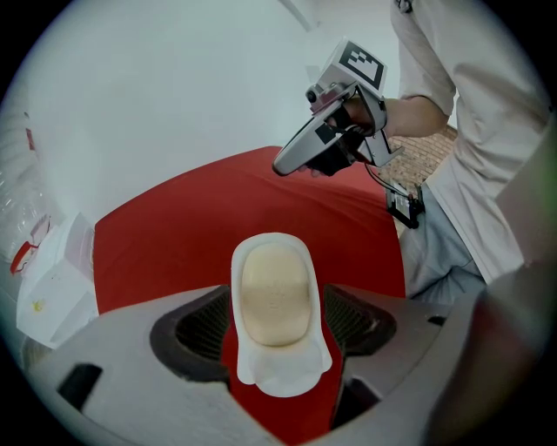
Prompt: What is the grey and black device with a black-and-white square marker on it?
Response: It is a hand-held gripper that a person is holding.

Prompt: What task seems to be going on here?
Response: A white dish with a cream-coloured bar, probably soap, seems to be being picked up or put down with the gripper.

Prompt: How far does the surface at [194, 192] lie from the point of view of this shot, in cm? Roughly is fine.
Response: Around 36cm.

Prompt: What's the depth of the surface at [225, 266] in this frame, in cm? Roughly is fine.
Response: Roughly 19cm from the viewpoint.

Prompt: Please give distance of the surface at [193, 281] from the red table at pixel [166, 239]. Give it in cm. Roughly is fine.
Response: About 13cm.

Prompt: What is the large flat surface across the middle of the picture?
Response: It is a red table or a table covered in red cloth.

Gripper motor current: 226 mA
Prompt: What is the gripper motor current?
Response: 226 mA

